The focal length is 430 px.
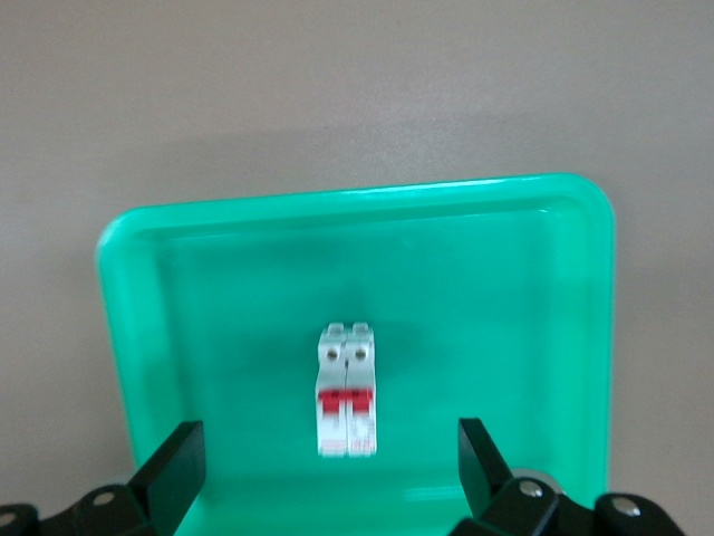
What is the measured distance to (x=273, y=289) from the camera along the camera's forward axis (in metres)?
0.307

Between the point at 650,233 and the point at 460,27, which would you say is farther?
the point at 650,233

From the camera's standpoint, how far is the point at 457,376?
1.036 ft

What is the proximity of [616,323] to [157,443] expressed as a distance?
343 mm

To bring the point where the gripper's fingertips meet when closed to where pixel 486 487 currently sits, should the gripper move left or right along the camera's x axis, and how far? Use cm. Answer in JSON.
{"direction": "right", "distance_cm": 4.5}

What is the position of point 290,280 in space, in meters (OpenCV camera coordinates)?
(-0.049, 0.008, 0.305)

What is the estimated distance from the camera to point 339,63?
0.278 meters

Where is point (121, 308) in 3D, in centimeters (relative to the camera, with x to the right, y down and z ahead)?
(-16.2, 2.6, 29.1)

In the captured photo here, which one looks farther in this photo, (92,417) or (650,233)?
(92,417)

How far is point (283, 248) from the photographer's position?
301 mm

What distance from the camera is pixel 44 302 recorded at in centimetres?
31.2

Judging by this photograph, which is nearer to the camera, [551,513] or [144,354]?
[551,513]

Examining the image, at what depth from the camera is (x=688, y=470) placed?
328mm

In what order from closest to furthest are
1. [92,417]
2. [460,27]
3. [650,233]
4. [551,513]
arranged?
[551,513] → [460,27] → [650,233] → [92,417]

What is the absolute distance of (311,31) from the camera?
0.901 feet

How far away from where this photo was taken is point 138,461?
0.310m

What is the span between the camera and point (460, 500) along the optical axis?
12.88 inches

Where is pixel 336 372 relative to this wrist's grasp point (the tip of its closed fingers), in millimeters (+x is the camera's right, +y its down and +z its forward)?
(-4, 3, 102)

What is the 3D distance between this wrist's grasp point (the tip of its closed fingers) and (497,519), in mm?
83

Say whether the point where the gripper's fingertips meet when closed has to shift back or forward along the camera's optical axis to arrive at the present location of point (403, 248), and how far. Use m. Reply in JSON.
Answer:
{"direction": "forward", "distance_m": 0.135}

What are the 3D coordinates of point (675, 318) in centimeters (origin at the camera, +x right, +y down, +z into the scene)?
(22.6, 3.5, 30.6)

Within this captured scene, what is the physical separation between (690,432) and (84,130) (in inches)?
19.17

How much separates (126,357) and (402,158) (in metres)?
0.233

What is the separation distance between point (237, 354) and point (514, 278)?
20.7 cm

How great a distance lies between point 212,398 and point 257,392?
3.5 centimetres

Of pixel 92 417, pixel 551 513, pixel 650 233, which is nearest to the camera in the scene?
pixel 551 513

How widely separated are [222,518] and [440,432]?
182 millimetres
